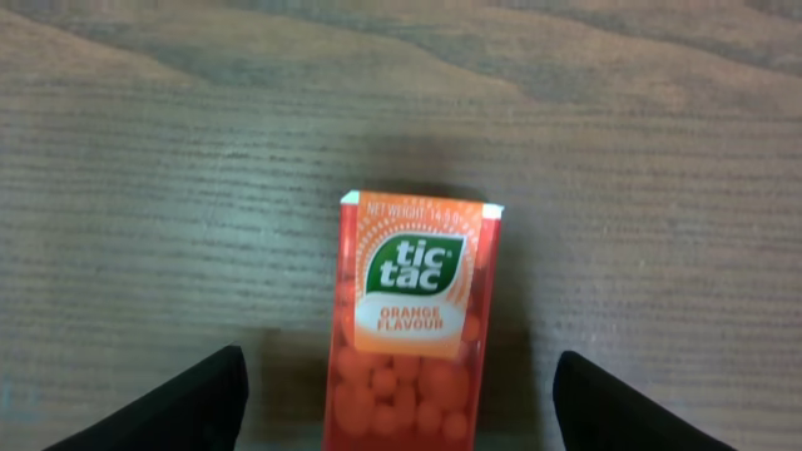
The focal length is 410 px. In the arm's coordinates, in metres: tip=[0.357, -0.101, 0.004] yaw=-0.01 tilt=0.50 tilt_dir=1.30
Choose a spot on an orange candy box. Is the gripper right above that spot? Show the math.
Orange candy box: pixel (410, 320)
Going straight down, the gripper lands at: (393, 376)
Gap right in the image ≈ 0.003 m
Gap up in the image ≈ 0.015 m
Image right, in the arm's axes = (cos(yaw), sin(yaw)) = (cos(-0.01), sin(-0.01)) = (1.000, -0.010)
Image up, in the arm's axes = (-sin(yaw), cos(yaw)) = (0.010, 1.000)
Move = gap right * image right + gap up * image up = 0.003 * (1.000, -0.010) + 0.015 * (0.010, 1.000) = (0.003, 0.015) m
Target = tip + move = (0.357, -0.101) + (0.003, 0.015) = (0.360, -0.086) m
Length of the move = sqrt(0.003^2 + 0.015^2) = 0.015 m
Lined up (within 0.02 m)? 0.015 < 0.02, so yes
